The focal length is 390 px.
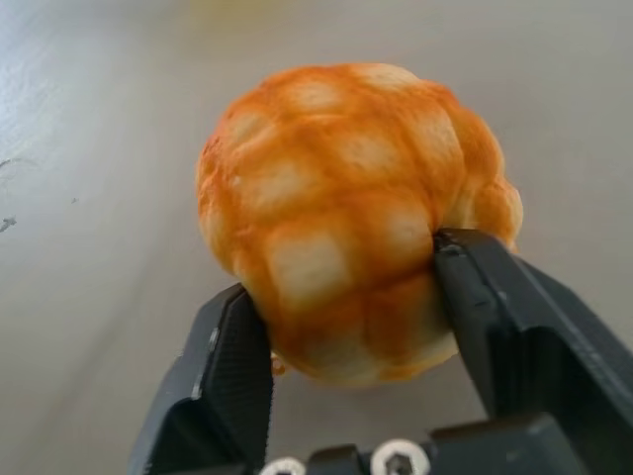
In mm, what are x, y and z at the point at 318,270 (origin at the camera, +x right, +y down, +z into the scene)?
(1, 7, 78)

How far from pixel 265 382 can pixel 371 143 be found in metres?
0.056

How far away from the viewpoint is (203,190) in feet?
0.315

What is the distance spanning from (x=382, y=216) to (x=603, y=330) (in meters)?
0.041

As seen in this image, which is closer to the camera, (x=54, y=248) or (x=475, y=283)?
(x=475, y=283)

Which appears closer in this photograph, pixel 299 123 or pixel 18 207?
pixel 299 123

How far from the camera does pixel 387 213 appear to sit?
7.8cm

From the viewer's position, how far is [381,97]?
0.292 ft

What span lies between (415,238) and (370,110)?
0.030 metres

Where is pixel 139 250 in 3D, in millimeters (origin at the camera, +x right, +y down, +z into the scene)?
(-71, 6, 160)

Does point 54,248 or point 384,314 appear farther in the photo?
point 54,248

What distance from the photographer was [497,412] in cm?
6.8

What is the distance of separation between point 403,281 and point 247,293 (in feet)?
0.109

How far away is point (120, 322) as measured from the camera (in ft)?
0.476

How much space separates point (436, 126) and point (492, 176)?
0.022m

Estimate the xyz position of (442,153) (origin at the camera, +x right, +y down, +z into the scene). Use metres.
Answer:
(0.029, -0.019, 0.088)

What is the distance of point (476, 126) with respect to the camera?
0.097 meters

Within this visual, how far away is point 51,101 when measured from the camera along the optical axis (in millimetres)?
217

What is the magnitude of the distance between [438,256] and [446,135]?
0.099 feet

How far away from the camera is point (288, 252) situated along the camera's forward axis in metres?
0.079

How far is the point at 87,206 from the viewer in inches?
6.98
